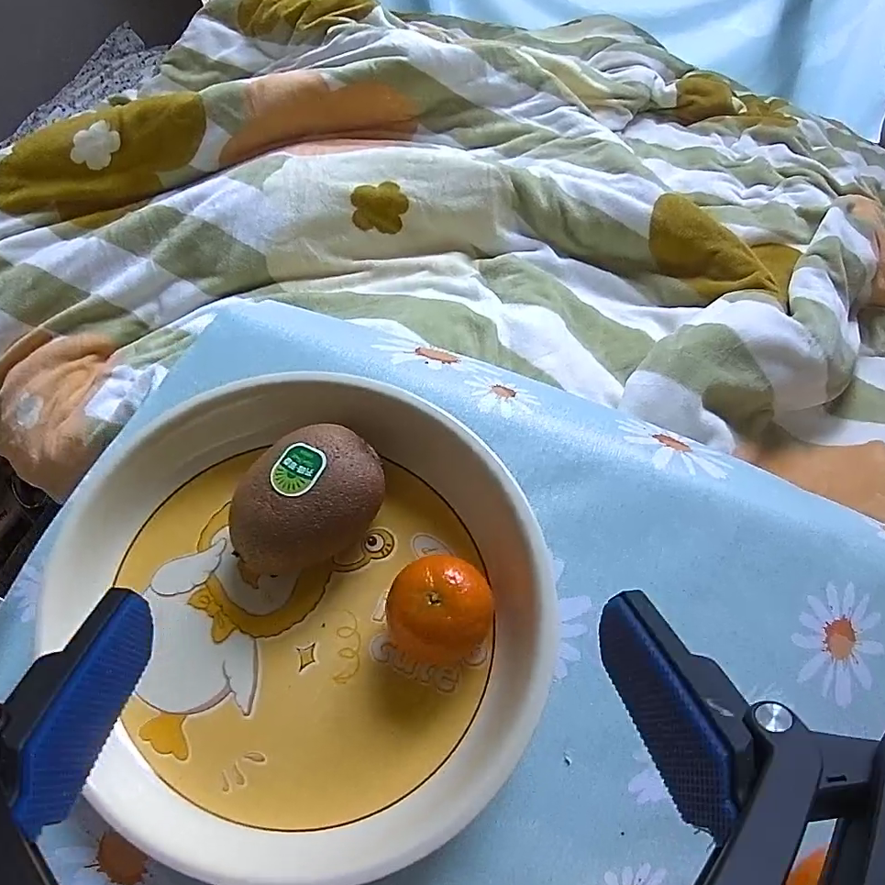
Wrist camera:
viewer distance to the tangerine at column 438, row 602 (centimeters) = 17
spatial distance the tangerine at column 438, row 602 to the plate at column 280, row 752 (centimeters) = 8
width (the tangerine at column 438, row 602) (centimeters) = 4
